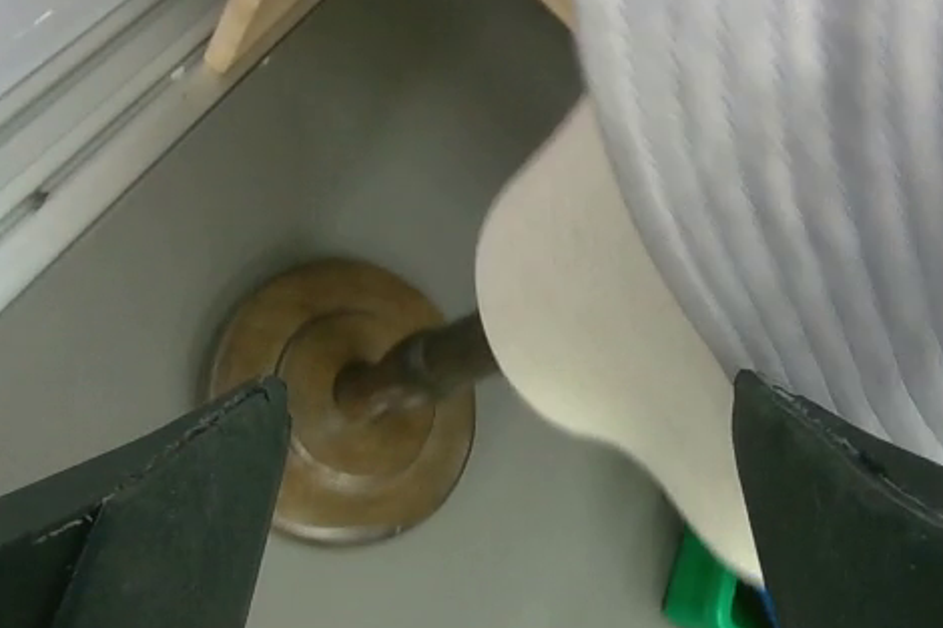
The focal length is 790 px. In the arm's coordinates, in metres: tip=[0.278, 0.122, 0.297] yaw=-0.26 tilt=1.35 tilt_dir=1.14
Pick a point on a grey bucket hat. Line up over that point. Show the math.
Grey bucket hat: pixel (853, 109)
Where the gripper would land: (154, 534)
Gap right in the picture ~ 0.009 m
Gap up in the picture ~ 0.025 m
Picture right, in the arm's axes = (cos(yaw), sin(yaw)) = (cos(-0.26), sin(-0.26)) = (0.966, -0.257)
Picture up, in the arm's axes = (-sin(yaw), cos(yaw)) = (0.257, 0.966)
Move = gap right * picture right + gap up * picture up = 0.009 * (0.966, -0.257) + 0.025 * (0.257, 0.966) = (0.015, 0.022) m
New position = tip + move = (0.278, 0.122) + (0.015, 0.022) = (0.293, 0.144) m
Length of the move = sqrt(0.015**2 + 0.022**2) = 0.027 m
Already lined up (within 0.02 m)? 0.027 >= 0.02, so no
